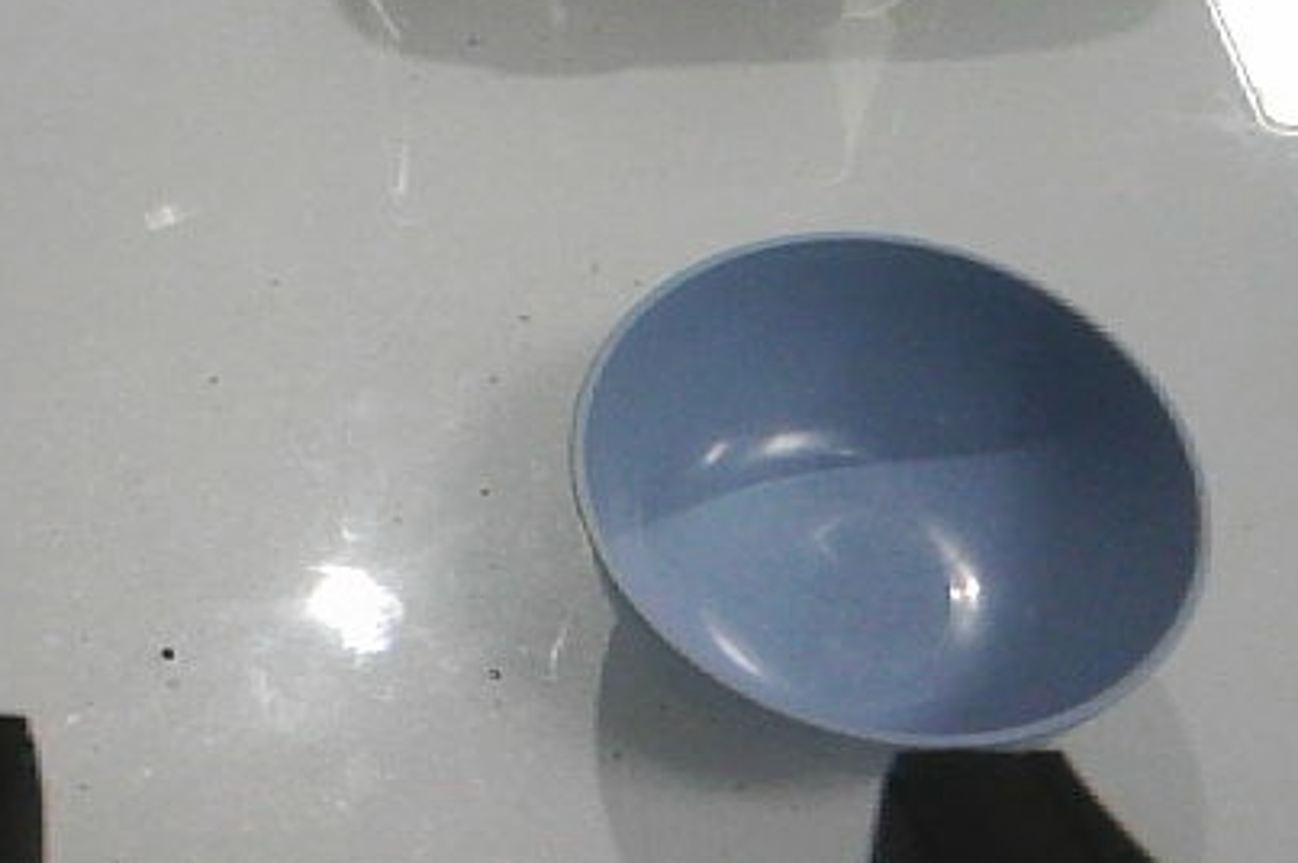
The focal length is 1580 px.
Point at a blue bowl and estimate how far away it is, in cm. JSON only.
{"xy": [890, 491], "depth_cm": 39.6}
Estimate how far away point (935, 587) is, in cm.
38.3
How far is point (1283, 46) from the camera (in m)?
0.504
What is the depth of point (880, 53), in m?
0.503
